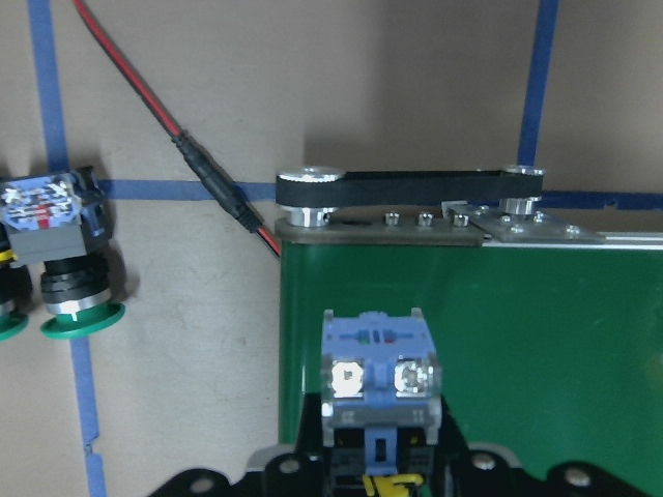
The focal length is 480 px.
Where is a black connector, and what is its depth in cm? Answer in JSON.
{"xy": [218, 183], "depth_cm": 24.0}
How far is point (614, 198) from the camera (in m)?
0.269
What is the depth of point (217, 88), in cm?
23.4
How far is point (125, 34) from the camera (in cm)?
22.4
